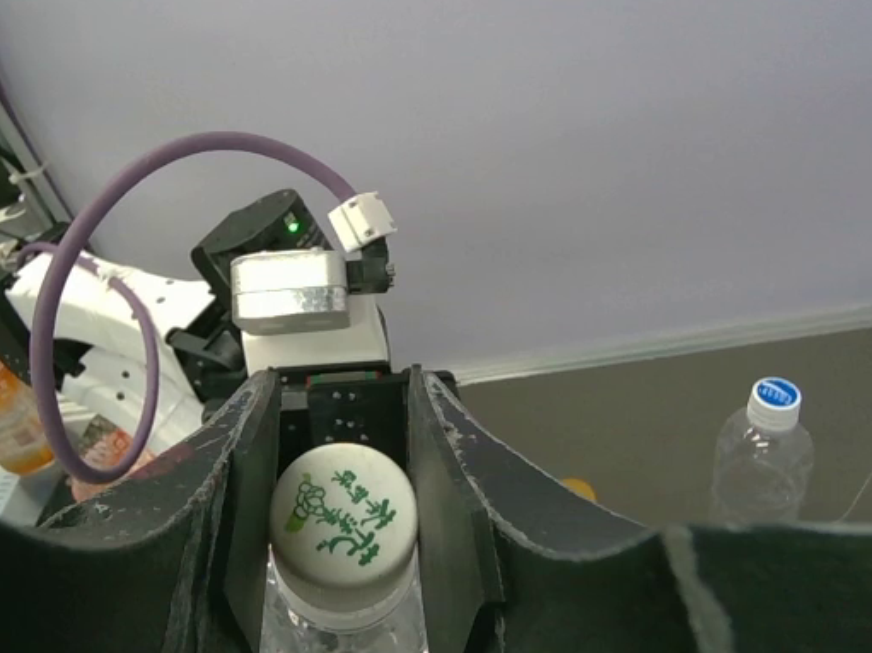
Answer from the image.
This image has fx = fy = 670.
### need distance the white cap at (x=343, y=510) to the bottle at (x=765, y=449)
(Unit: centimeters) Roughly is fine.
Around 47 centimeters.

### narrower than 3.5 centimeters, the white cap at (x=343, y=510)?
Yes.

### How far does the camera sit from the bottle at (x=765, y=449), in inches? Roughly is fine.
Around 19 inches.

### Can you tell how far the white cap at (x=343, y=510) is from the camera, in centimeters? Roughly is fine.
Around 12 centimeters.

